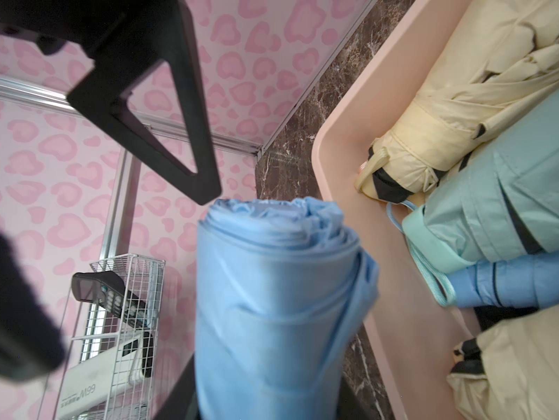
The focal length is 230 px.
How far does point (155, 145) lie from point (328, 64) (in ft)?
1.62

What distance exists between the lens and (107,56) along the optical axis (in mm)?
96

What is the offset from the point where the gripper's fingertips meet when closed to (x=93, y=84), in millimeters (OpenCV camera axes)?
(-76, -103, 4)

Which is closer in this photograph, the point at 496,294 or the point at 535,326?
the point at 535,326

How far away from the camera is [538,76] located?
0.481ft

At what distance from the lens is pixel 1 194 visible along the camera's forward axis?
441mm

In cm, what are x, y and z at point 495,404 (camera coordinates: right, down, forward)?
(12.4, 10.4, 14.5)

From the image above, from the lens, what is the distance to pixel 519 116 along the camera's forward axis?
15.7 centimetres

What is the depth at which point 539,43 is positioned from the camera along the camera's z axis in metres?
0.14

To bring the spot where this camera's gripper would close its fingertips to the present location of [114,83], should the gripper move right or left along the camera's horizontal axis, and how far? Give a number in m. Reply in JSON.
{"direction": "left", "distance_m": 0.066}

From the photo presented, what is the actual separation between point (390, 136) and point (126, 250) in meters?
0.57

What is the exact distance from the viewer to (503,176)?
0.15 meters

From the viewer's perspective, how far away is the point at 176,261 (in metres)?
0.57

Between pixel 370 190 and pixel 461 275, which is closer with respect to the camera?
pixel 461 275

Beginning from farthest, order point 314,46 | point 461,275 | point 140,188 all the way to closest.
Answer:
point 140,188
point 314,46
point 461,275

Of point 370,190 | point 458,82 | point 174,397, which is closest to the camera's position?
point 174,397

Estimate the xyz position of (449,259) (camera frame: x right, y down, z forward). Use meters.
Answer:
(0.132, 0.036, 0.196)

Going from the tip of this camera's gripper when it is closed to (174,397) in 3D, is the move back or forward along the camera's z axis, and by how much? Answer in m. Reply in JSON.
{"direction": "back", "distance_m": 0.028}

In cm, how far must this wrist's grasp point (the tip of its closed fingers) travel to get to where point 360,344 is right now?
30.8

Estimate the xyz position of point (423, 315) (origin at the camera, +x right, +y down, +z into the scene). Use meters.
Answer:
(0.119, 0.082, 0.205)

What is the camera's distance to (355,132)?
25.3cm

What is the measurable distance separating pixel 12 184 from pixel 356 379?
2.325 ft

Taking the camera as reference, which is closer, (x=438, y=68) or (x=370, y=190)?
(x=438, y=68)

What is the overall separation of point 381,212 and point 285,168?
36.9 cm

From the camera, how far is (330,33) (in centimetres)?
53.0

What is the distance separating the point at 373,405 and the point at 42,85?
806 millimetres

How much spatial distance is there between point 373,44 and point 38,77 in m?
0.71
